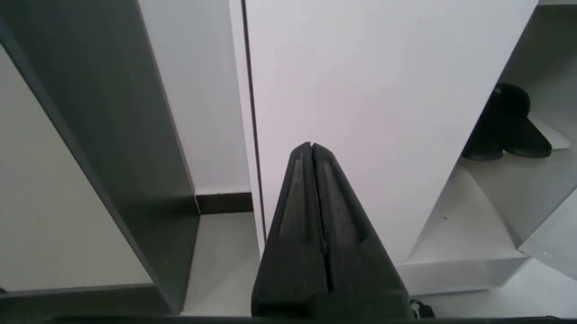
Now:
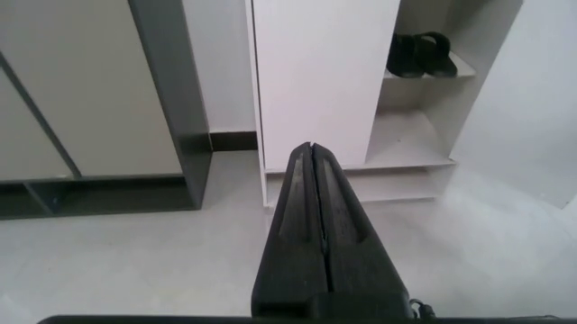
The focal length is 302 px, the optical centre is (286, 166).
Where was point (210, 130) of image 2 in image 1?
[196, 191]
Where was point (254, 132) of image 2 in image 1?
[250, 192]
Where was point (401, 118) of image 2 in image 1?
hidden
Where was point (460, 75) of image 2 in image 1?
[553, 150]
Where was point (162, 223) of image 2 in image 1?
out of view
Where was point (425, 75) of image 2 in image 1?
[503, 155]
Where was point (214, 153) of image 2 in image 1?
[202, 216]
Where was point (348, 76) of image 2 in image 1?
[398, 171]
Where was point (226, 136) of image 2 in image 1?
[217, 197]
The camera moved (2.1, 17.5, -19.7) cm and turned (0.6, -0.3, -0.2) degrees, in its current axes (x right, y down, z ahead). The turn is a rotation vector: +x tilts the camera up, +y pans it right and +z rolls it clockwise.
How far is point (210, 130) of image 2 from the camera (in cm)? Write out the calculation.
Same point in image 1: (196, 191)
Lens distortion: small
With the camera's turn undone = (196, 191) rotated by (-0.6, 0.3, 0.2) degrees = (198, 194)
Shift in y = 194 - 130 = 64 px
Pixels from centre = 194 - 166 = 28 px
Depth = (focal length × move down - pixels from centre × move ahead) / shift = (302 × 17.5 - 28 × (-19.7)) / 64 = (5285 - (-551.6)) / 64 = 5836.6 / 64 = 91.2 cm
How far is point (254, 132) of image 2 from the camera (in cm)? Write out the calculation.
Same point in image 1: (250, 192)
Lens distortion: small
With the camera's turn undone = (250, 192) rotated by (-0.6, 0.3, 0.2) degrees = (251, 195)
Shift in y = 195 - 132 = 63 px
Pixels from centre = 195 - 166 = 29 px
Depth = (focal length × move down - pixels from centre × move ahead) / shift = (302 × 17.5 - 29 × (-19.7)) / 63 = (5285 - (-571.3)) / 63 = 5856.3 / 63 = 93.0 cm
